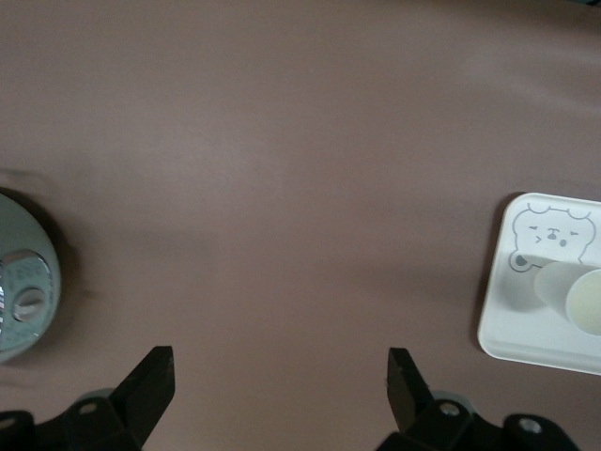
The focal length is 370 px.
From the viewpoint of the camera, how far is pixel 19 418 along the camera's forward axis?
0.340 feet

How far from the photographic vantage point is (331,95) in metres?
0.464

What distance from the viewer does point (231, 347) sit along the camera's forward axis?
0.515 m

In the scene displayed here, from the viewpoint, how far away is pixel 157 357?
5.51 inches

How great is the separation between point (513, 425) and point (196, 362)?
49.2 cm

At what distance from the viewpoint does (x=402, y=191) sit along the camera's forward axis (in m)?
0.473

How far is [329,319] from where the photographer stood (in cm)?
50.0

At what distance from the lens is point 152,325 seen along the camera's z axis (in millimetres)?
519

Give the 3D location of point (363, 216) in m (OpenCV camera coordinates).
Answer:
(0.079, -0.017, 0.480)

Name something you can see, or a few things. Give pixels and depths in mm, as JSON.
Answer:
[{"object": "standing cup", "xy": [574, 290], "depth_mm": 388}]

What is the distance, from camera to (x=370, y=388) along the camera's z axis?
508 millimetres

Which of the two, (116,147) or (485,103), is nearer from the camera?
(485,103)

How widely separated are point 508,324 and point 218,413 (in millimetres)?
425

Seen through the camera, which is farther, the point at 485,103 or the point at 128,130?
the point at 128,130

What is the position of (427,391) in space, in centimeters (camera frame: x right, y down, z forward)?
(4.0, 5.3, 11.8)

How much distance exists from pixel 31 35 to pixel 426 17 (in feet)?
1.690

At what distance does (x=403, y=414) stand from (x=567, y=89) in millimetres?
492

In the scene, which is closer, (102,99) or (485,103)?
(485,103)
